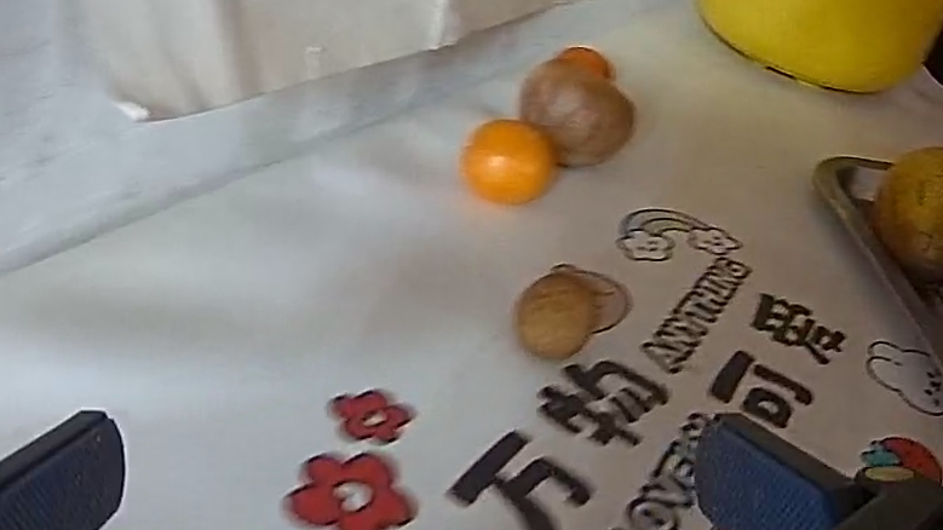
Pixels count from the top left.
**Question:** If the goal is to get the yellow bowl at (x=800, y=10) nearer the photo's vertical midline, should I tap its left or right side?
**Answer:** Right

**Question:** Is more or less of the yellow bowl at (x=800, y=10) found on the photo's right half than on its left half?
**Answer:** More

